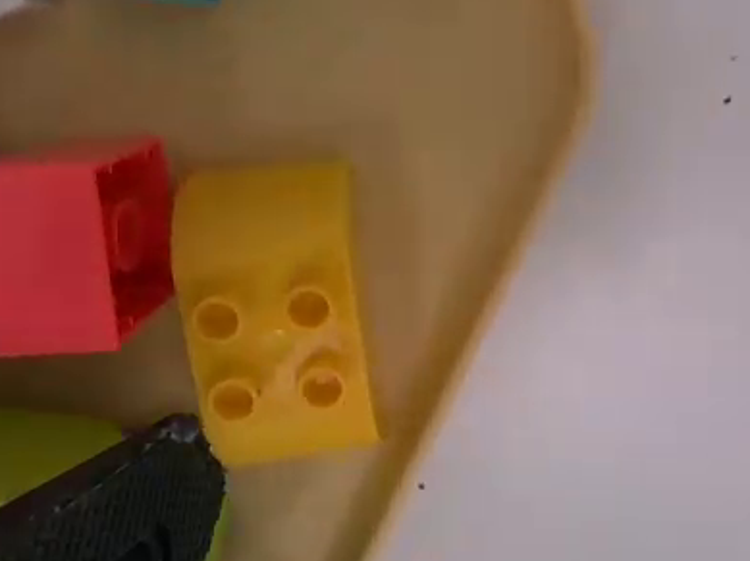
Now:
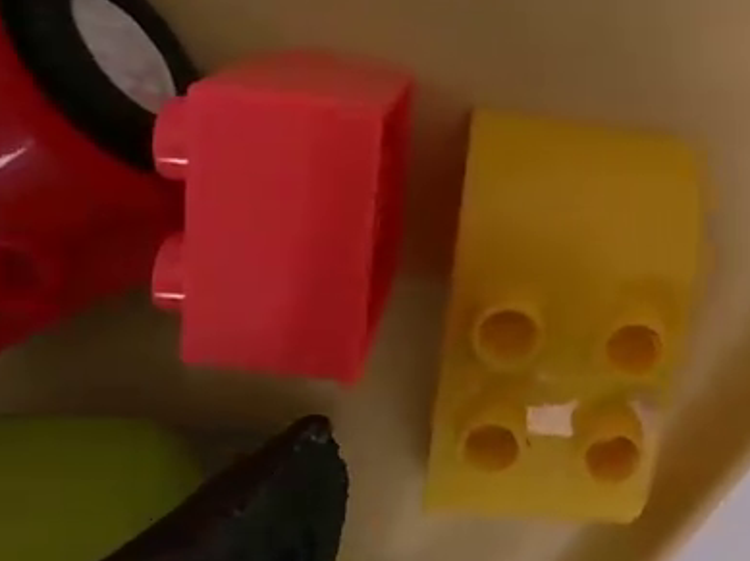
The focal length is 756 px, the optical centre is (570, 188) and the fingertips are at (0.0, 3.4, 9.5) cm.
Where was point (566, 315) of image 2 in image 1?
[255, 297]
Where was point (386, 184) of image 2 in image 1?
[131, 216]
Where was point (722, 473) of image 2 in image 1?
[445, 386]
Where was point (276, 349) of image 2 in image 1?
[56, 341]
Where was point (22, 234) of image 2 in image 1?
out of view
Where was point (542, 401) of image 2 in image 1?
[258, 361]
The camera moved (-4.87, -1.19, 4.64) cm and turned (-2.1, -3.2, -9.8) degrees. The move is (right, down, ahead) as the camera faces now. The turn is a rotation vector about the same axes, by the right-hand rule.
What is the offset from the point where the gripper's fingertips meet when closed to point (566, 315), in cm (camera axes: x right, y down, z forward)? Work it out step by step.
Same point in image 1: (255, 297)
Lens distortion: small
Without the rotation = (255, 297) rotated by (2.1, 3.2, 9.8) degrees = (293, 217)
Parallax in x = 293 - 566 = -273 px
Pixels from centre = 293 - 570 = -277 px
Depth = (focal length * move right - pixels from centre * move ahead) / parallax = (756 * (-4.87) - (-277) * 4.64) / (-273) = (-3681.72 - (-1285.28)) / (-273) = -2396.44 / (-273) = 8.8 cm
Right of the camera = (x - centre x) * depth / focal length = (566 - 570) * 8.8 / 756 = 0.0 cm
Down from the camera = (y - centre y) * depth / focal length = (315 - 188) * 8.8 / 756 = 1.5 cm
From the fingertips = (right, down, depth) - fingertips = (0.0, 1.5, 8.8) - (0.0, 3.4, 9.5) = (0.0, -1.9, -0.7) cm
Between the fingers? no
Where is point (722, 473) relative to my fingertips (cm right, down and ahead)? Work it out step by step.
Same point in image 1: (445, 386)
Lens distortion: small
Without the rotation = (445, 386) rotated by (2.1, 3.2, 9.8) degrees = (460, 335)
Parallax in x = 460 - 722 = -262 px
Pixels from centre = 460 - 570 = -110 px
Depth = (focal length * move right - pixels from centre * move ahead) / parallax = (756 * (-4.87) - (-110) * 4.64) / (-262) = (-3681.72 - (-510.4)) / (-262) = -3171.32 / (-262) = 12.1 cm
Right of the camera = (x - centre x) * depth / focal length = (722 - 570) * 12.1 / 756 = 2.4 cm
Down from the camera = (y - centre y) * depth / focal length = (473 - 188) * 12.1 / 756 = 4.6 cm
From the fingertips = (right, down, depth) - fingertips = (2.4, 4.6, 12.1) - (0.0, 3.4, 9.5) = (2.4, 1.2, 2.6) cm
Between the fingers? no
